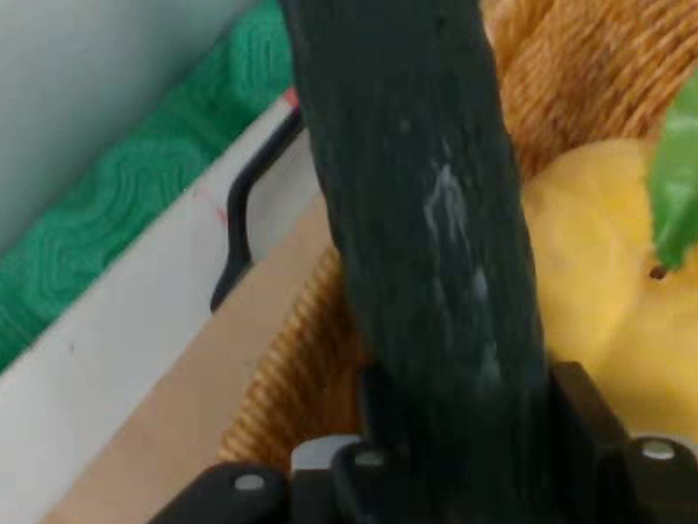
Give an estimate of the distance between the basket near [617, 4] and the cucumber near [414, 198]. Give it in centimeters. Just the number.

13.9

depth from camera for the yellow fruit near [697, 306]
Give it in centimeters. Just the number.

21.5

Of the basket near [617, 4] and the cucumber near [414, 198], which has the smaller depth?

cucumber

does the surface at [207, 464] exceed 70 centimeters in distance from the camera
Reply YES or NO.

NO.

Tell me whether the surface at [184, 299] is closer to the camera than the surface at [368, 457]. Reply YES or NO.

NO.

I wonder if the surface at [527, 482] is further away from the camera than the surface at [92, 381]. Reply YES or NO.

NO.

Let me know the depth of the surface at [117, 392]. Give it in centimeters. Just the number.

31.1

